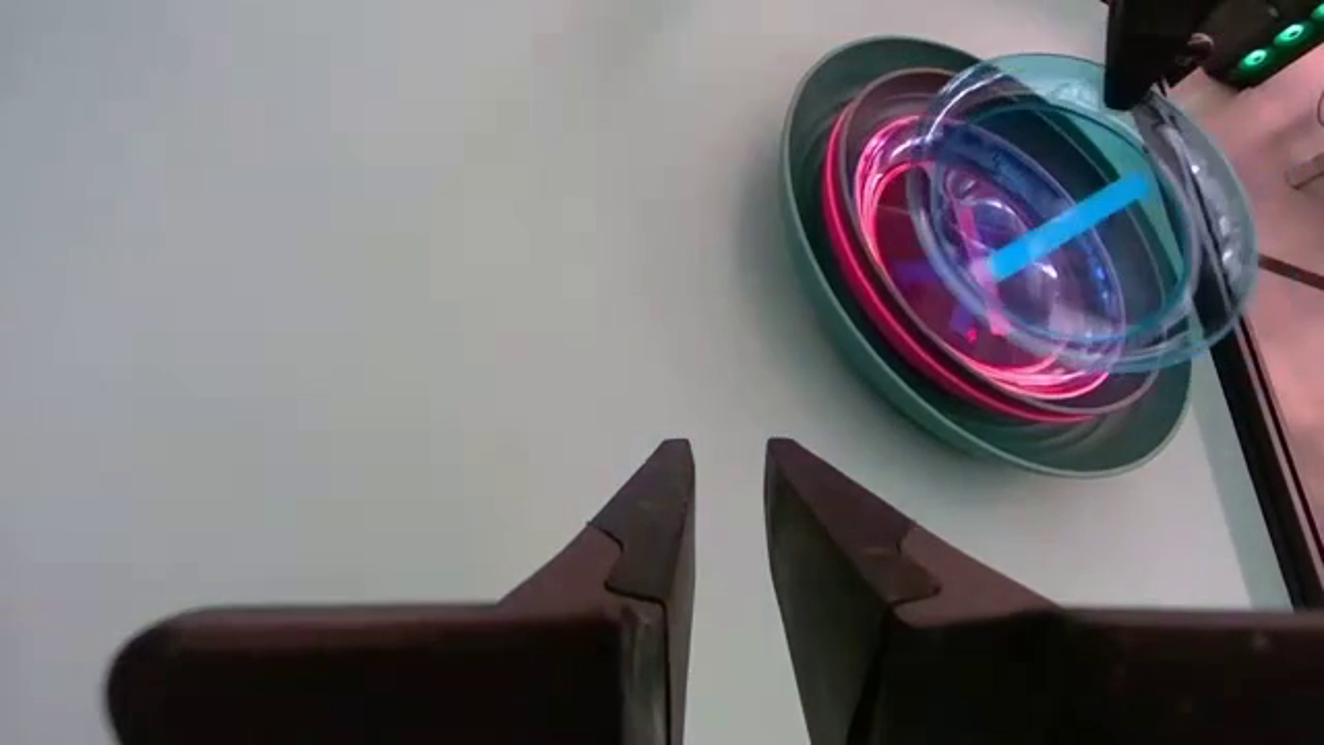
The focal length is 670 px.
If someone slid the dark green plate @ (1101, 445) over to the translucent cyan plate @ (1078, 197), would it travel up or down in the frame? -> up
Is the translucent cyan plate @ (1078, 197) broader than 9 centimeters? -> yes
